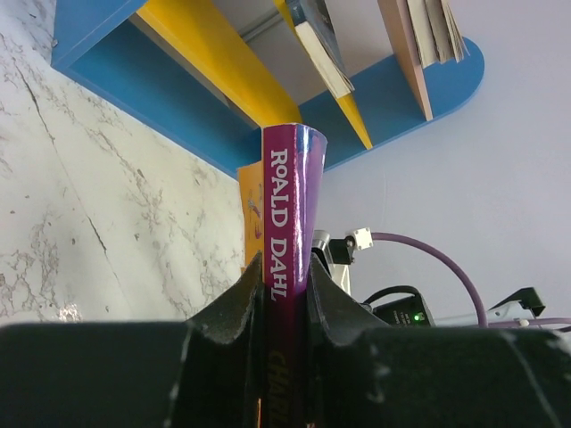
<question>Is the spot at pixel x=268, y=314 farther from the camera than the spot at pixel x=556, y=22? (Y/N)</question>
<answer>N.</answer>
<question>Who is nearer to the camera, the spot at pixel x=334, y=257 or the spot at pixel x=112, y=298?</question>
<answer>The spot at pixel x=334, y=257.</answer>
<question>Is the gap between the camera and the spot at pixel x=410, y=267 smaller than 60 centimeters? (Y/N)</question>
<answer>N.</answer>
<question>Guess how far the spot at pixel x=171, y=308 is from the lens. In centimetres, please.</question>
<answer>44.4 centimeters.</answer>
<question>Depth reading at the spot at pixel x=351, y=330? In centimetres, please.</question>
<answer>7.0 centimeters.</answer>
